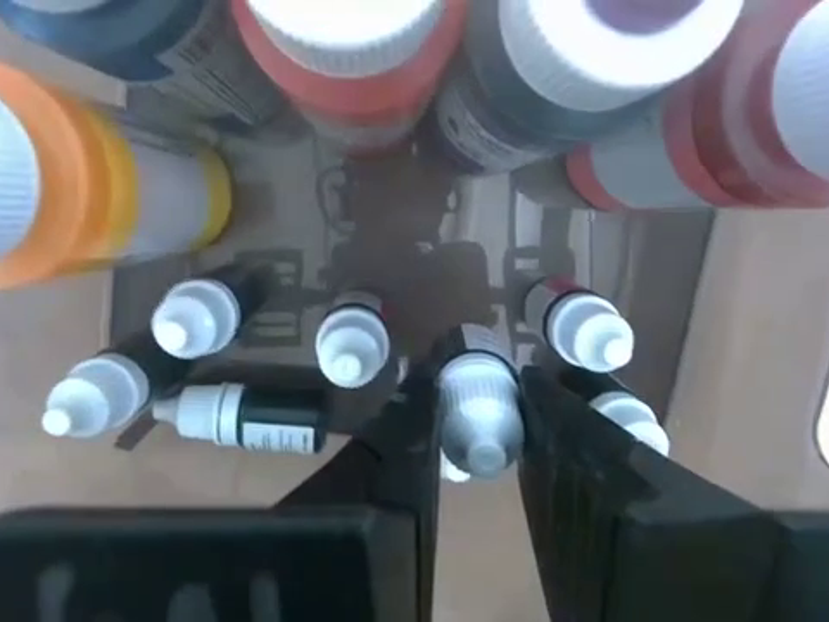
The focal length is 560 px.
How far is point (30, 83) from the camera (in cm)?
8.2
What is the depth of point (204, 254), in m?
0.167
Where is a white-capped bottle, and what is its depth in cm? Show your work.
Pixel: (351, 337)
Edge pixels: (316, 339), (389, 339)
Apparent size = 389 - 316 = 73 px
Physical size ≈ 1.7 cm
Distance from the camera = focal length · physical size / apparent size = 560 · 1.7 / 73 = 13.0 cm
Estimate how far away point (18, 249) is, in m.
0.081
